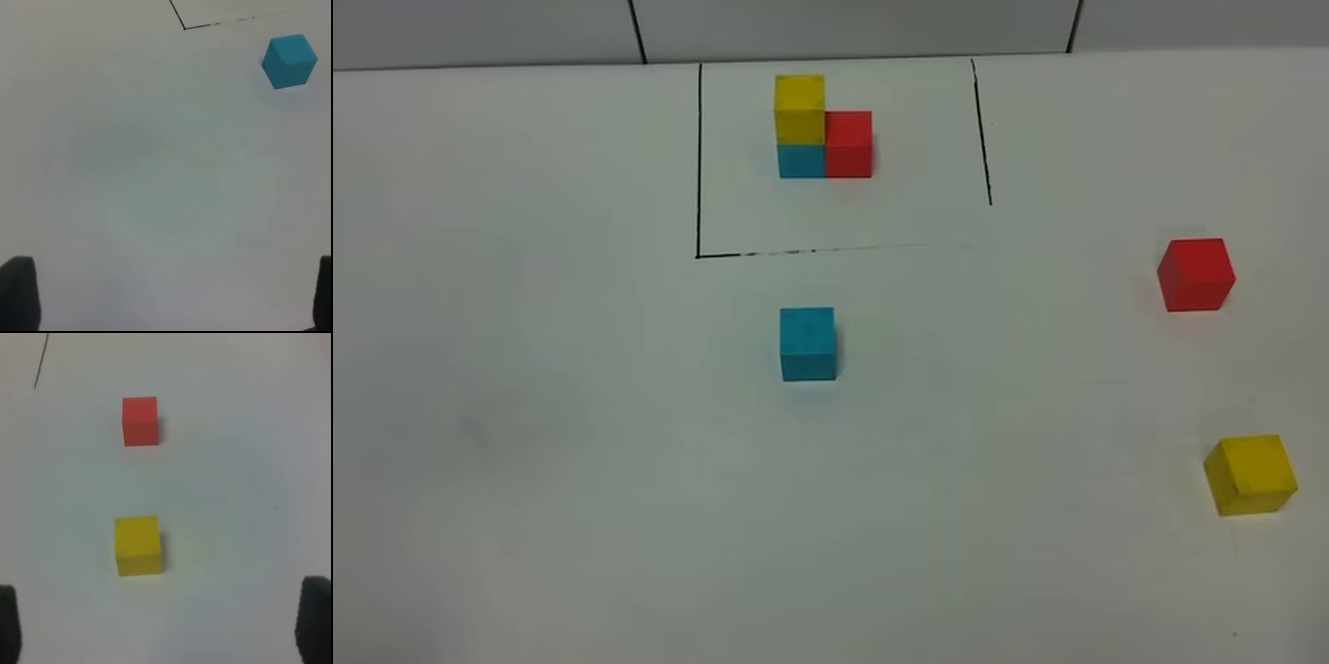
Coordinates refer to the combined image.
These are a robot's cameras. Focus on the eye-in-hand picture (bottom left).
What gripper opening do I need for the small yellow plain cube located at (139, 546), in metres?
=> Around 0.040 metres, I'd say.
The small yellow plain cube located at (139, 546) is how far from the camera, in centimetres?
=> The camera is 37.3 centimetres from the small yellow plain cube located at (139, 546).
